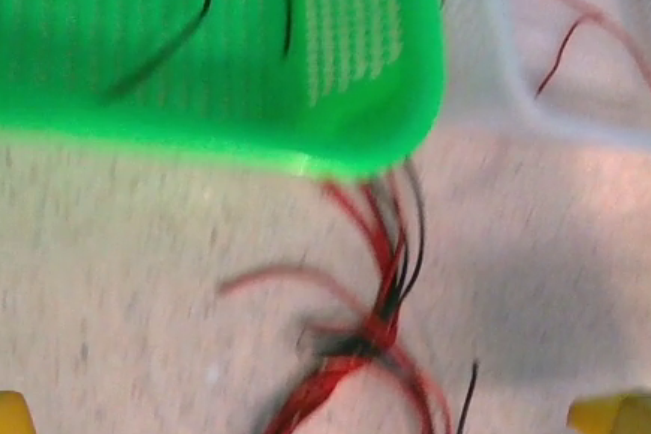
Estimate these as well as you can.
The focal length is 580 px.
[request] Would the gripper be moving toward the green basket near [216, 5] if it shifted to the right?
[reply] No.
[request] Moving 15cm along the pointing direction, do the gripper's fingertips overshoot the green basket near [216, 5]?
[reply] No.
